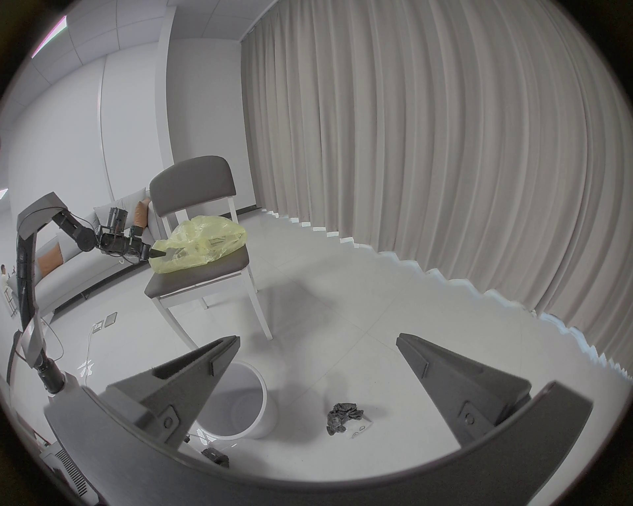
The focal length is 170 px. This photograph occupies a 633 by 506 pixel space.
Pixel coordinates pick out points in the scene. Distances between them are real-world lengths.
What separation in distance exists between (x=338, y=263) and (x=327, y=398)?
2.933ft

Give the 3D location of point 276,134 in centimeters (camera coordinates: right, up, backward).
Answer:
(-45.7, 137.2, -170.1)

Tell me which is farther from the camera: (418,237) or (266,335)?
(418,237)

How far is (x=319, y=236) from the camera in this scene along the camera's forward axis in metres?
1.713

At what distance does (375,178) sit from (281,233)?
1.119 m

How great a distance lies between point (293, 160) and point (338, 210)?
77.2 cm

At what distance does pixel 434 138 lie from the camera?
748 mm

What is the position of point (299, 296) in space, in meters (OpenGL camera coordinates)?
(-0.100, -0.254, -0.985)

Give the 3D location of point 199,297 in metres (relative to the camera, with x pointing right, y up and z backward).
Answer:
(-0.395, -0.149, -0.500)

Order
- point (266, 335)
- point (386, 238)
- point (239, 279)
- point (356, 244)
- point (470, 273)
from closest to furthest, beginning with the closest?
point (239, 279), point (266, 335), point (470, 273), point (386, 238), point (356, 244)

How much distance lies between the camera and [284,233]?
6.034 feet

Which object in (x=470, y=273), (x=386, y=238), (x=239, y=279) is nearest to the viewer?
(x=239, y=279)

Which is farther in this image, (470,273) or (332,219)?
(332,219)

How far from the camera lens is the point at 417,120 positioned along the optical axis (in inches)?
28.76

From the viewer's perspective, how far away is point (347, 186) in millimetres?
1329

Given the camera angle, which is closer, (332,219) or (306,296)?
(306,296)

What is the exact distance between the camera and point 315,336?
74.6 centimetres

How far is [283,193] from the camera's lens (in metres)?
2.039

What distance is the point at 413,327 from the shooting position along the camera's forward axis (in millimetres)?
721

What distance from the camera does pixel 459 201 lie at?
771 millimetres

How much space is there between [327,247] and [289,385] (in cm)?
111.7

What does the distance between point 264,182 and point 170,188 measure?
72.21 inches

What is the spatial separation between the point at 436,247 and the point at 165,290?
1.356 meters
